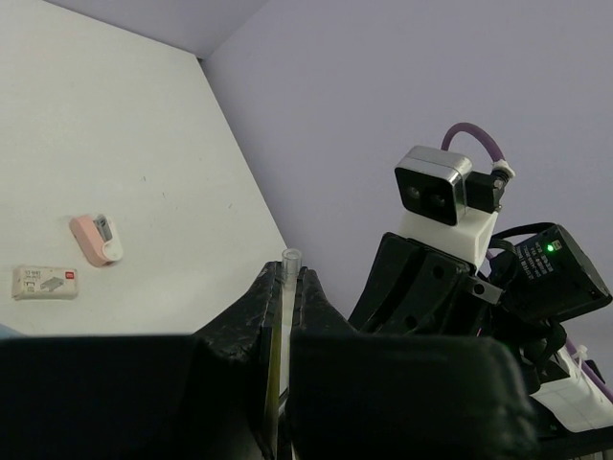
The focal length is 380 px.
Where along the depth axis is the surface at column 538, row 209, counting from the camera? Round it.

Approximately 64 centimeters

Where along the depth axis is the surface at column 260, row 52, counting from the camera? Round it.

Approximately 81 centimeters

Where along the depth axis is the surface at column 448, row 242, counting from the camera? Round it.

Approximately 23 centimeters

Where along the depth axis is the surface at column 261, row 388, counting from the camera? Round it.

Approximately 7 centimeters

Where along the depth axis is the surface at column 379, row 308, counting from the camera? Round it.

Approximately 22 centimeters

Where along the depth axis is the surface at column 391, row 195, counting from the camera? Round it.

Approximately 75 centimeters

